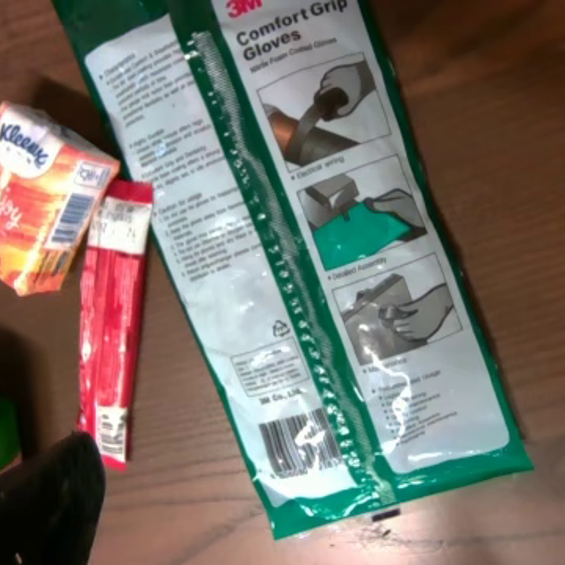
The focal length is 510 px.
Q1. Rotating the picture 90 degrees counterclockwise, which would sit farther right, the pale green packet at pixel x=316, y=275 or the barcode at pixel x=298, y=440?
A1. The barcode

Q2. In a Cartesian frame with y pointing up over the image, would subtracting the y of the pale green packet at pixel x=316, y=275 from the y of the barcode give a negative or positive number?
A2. Negative

